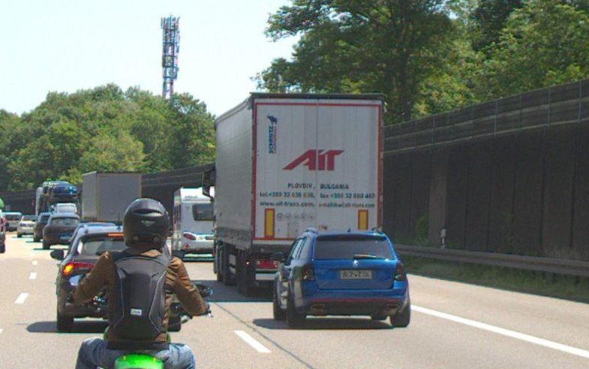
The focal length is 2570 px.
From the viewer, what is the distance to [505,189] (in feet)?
250

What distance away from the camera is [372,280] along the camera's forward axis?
37.1m

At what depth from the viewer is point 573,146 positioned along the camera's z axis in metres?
66.6

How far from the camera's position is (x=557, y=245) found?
68.2 meters
